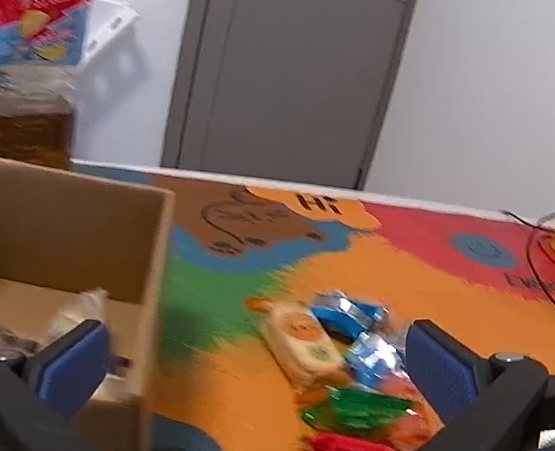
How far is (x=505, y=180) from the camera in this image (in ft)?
4.655

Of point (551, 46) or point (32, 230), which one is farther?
point (551, 46)

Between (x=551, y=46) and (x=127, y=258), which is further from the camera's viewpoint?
(x=551, y=46)

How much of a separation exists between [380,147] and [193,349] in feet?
6.321

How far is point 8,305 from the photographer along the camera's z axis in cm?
34.1

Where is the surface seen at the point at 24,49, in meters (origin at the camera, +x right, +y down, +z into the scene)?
(-0.228, -0.158, 0.427)

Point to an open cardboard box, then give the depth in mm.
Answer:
[63, 216], 350 mm

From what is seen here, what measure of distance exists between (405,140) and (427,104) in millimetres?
185

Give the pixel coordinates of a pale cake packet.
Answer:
(74, 313)

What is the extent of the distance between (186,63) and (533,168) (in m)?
1.269

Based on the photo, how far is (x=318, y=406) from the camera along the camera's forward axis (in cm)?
32.3

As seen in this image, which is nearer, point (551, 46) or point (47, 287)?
point (47, 287)

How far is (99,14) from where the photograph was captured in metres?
1.701

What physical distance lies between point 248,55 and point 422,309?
1.649m

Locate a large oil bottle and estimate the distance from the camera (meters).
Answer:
(31, 43), 0.429 meters

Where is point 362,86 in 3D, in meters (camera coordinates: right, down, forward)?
(0.347, -0.561, 2.104)

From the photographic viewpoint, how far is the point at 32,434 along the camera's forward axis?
2.75 inches

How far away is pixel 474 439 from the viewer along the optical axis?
0.072m

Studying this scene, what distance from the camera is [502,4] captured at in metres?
1.438

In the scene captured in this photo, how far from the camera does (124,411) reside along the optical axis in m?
0.178
